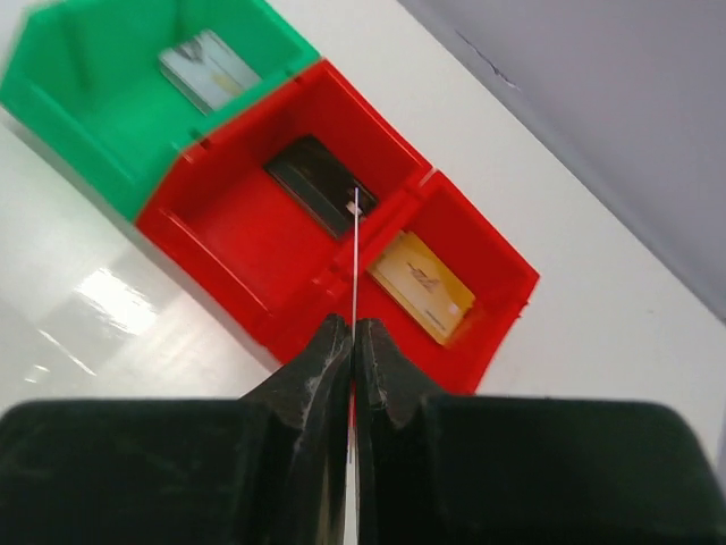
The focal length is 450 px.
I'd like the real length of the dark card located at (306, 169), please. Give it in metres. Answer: 0.078 m.
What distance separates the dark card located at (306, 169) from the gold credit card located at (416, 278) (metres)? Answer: 0.129 m.
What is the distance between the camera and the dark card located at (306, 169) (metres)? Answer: 0.370 m.
